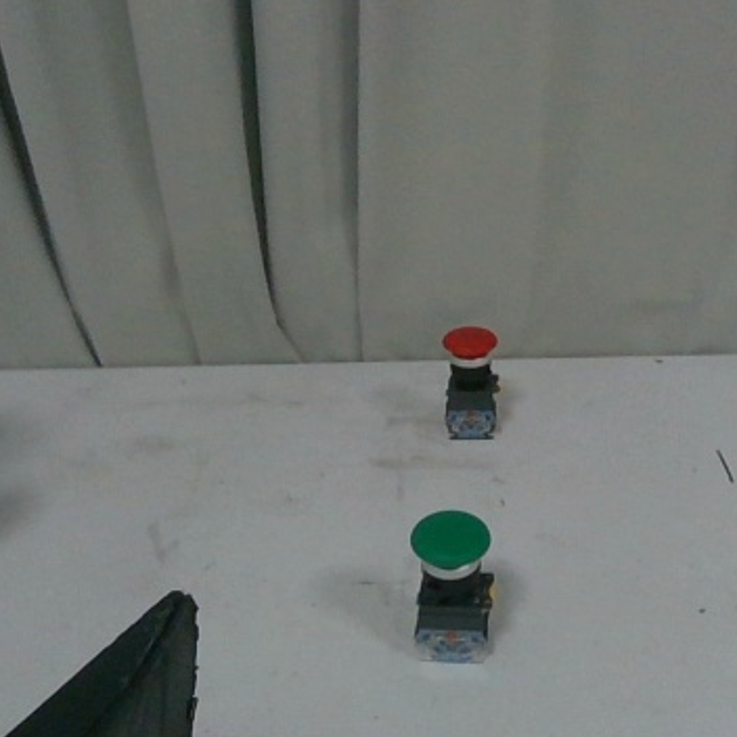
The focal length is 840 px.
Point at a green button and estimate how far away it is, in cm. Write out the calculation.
Pixel: (451, 539)
Edge pixels: (411, 541), (488, 541)
Size in the image = 488 − 411 = 77 px
Actual size ≈ 3.7 cm
Distance from the camera = focal length × actual size / size in the image = 840 × 3.7 / 77 = 40.4 cm
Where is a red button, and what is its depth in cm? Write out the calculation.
Pixel: (465, 344)
Edge pixels: (444, 343), (497, 343)
Size in the image = 497 − 444 = 53 px
Actual size ≈ 3.6 cm
Distance from the camera = focal length × actual size / size in the image = 840 × 3.6 / 53 = 57.1 cm
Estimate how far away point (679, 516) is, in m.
0.523
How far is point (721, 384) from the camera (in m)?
0.659
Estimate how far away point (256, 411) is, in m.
0.645
